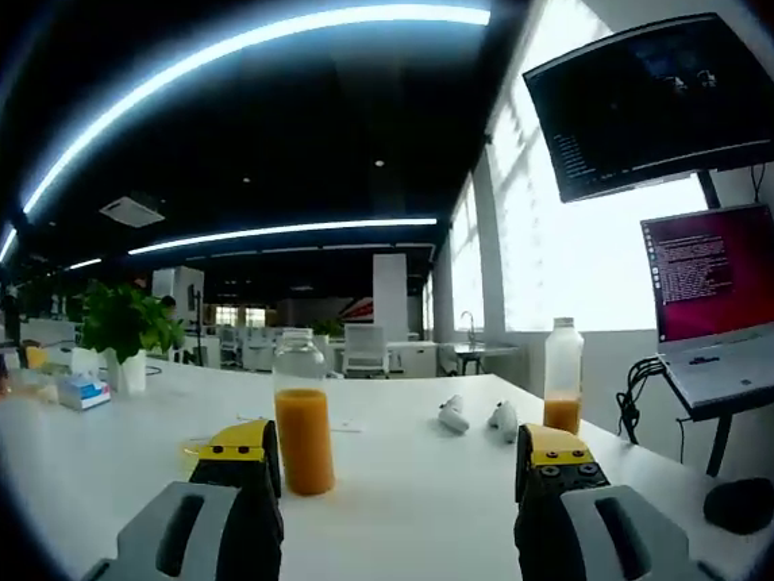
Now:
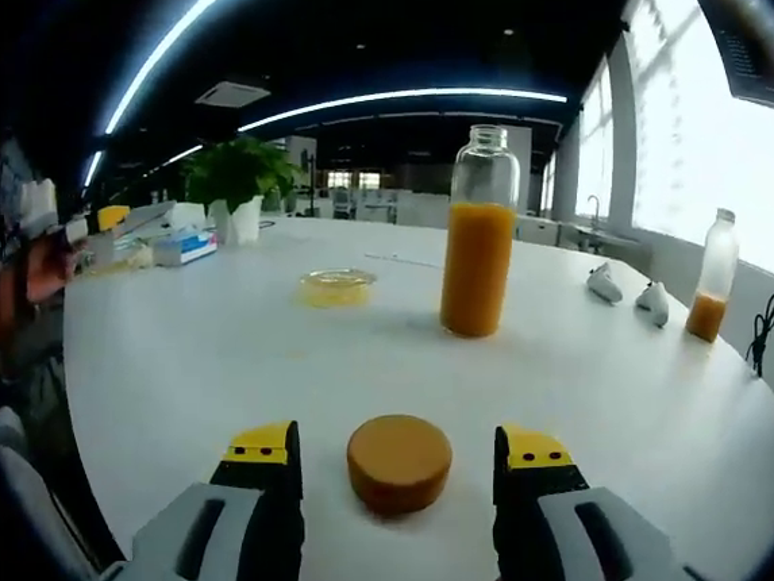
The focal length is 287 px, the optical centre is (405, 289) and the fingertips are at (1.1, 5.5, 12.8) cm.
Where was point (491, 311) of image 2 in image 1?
[322, 473]
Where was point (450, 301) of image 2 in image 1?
[289, 468]
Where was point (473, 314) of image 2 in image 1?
[308, 477]
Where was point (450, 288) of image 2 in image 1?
[286, 457]
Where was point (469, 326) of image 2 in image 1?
[307, 487]
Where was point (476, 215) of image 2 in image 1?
[293, 400]
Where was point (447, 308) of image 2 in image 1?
[289, 473]
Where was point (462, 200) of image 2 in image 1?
[280, 387]
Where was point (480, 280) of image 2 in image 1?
[305, 450]
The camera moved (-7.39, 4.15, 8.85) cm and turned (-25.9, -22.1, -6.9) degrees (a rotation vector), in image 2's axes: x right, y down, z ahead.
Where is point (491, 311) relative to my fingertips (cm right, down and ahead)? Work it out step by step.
Same point in image 1: (322, 473)
Lens distortion: too large to triangulate
Estimated depth ≈ 28.3 cm
Right of the camera ≈ 8.7 cm
Down from the camera ≈ 2.2 cm
From the fingertips = (right, down, depth) − fingertips = (8.7, 2.2, 28.3) − (1.1, 5.5, 12.8) = (7.6, -3.3, 15.5) cm
Between the fingers? no
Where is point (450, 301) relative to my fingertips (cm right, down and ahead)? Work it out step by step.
Same point in image 1: (289, 468)
Lens distortion: too large to triangulate
Estimated depth ≈ 29.2 cm
Right of the camera = (x − centre x) × depth ÷ focal length = (450 − 405) × 29.2 ÷ 287 = 4.6 cm
Down from the camera = (y − centre y) × depth ÷ focal length = (301 − 289) × 29.2 ÷ 287 = 1.2 cm
From the fingertips = (right, down, depth) − fingertips = (4.6, 1.2, 29.2) − (1.1, 5.5, 12.8) = (3.5, -4.3, 16.4) cm
Between the fingers? no
